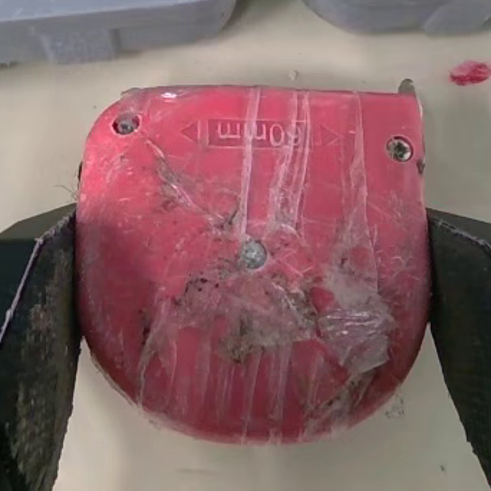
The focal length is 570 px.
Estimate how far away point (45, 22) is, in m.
0.095
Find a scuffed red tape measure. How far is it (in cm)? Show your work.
Location: (254, 228)
Opposite edges: (253, 88), (253, 441)
Apparent span = 441 − 88 = 353 px
Physical span ≈ 5.5 cm
Distance from the camera = focal length × physical span ÷ apparent span = 570 × 5.5 ÷ 353 = 8.9 cm
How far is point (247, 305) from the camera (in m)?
0.083
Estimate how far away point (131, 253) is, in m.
0.088
